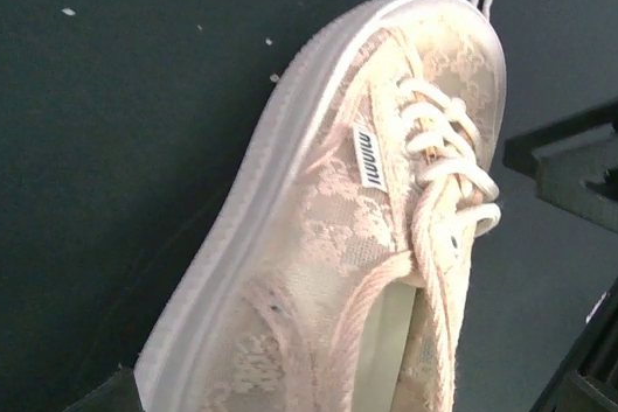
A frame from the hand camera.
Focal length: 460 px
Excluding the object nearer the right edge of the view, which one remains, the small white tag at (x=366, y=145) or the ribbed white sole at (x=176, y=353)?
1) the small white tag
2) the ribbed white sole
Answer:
2
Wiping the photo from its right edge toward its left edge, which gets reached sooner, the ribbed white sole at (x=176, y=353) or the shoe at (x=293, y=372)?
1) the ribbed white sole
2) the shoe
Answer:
2
